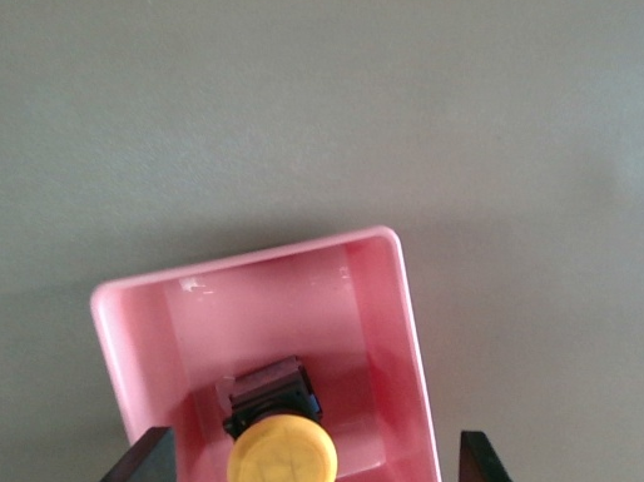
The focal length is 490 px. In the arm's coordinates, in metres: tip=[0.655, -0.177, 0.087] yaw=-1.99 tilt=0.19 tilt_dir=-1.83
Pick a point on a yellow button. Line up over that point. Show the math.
Yellow button: at (282, 461)
Going straight down, the gripper lands at: (317, 427)
Offset right in the image ≈ -0.013 m
Offset up in the image ≈ -0.010 m
Image right, in the arm's axes = (cos(yaw), sin(yaw)) = (cos(-1.99), sin(-1.99)) = (-0.407, -0.913)
Image up, in the arm's axes = (-sin(yaw), cos(yaw)) = (0.913, -0.407)
Move = offset right × image right + offset up × image up = -0.013 × (-0.407, -0.913) + (-0.010) × (0.913, -0.407) = (-0.004, 0.016) m
New position = tip + move = (0.655, -0.177) + (-0.004, 0.016) = (0.651, -0.161) m
Length of the move = √((-0.004)² + 0.016²) = 0.016 m
Lined up before moving (within 0.02 m)? 0.016 < 0.02, so yes
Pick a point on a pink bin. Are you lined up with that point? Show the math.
Pink bin: at (182, 329)
Going straight down, the gripper lands at: (317, 427)
Offset right in the image ≈ -0.057 m
Offset up in the image ≈ 0.024 m
Image right, in the arm's axes = (cos(yaw), sin(yaw)) = (cos(-1.99), sin(-1.99)) = (-0.407, -0.913)
Image up, in the arm's axes = (-sin(yaw), cos(yaw)) = (0.913, -0.407)
Move = offset right × image right + offset up × image up = -0.057 × (-0.407, -0.913) + 0.024 × (0.913, -0.407) = (0.045, 0.042) m
New position = tip + move = (0.655, -0.177) + (0.045, 0.042) = (0.700, -0.135) m
Length of the move = √(0.045² + 0.042²) = 0.062 m
Lined up (within 0.02 m)? 0.062 ≥ 0.02, so no
